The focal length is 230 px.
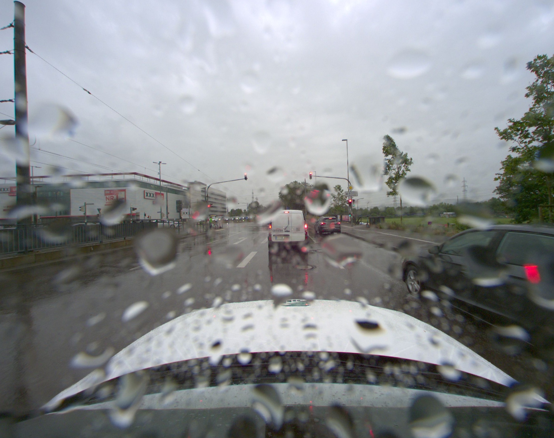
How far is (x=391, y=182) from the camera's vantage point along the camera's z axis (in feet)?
65.0

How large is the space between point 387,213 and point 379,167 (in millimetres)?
5263

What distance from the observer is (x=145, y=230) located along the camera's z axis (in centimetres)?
1376

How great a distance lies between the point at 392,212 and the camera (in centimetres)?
2469

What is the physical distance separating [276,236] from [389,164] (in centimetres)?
1589

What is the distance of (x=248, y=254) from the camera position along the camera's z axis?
923cm

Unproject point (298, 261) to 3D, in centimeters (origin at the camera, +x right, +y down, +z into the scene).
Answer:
(92, 174, 942)

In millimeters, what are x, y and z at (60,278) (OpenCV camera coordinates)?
(-7828, 2108, 8674)

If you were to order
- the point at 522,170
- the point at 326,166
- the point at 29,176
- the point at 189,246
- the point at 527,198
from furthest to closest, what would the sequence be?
the point at 527,198, the point at 326,166, the point at 189,246, the point at 522,170, the point at 29,176

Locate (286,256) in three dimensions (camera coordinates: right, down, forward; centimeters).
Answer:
(45, 153, 937)

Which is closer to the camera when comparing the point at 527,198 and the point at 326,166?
the point at 326,166

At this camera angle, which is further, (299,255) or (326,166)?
(326,166)

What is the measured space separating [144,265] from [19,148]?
569cm

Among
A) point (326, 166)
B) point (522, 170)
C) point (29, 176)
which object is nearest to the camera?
point (29, 176)

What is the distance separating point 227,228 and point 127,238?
59.3ft

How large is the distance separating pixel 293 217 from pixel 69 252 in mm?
8579

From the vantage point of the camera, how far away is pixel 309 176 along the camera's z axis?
26280 millimetres

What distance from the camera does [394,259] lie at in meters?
7.33

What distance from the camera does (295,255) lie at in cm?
931

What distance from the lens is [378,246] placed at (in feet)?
34.8

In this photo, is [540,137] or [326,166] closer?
[540,137]

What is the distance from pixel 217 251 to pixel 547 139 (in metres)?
14.0

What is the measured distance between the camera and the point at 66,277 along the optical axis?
8841 millimetres
